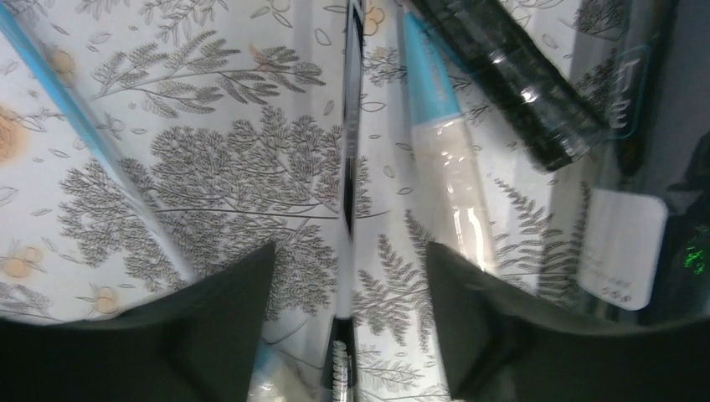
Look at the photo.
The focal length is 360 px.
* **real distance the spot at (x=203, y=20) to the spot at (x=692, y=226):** 0.214 m
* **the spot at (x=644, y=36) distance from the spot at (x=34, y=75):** 0.260 m
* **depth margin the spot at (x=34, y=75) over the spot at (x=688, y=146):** 0.043 m
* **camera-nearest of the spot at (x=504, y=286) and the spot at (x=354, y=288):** the spot at (x=504, y=286)
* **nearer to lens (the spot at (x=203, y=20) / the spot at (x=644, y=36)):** the spot at (x=644, y=36)
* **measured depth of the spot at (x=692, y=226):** 0.126 m
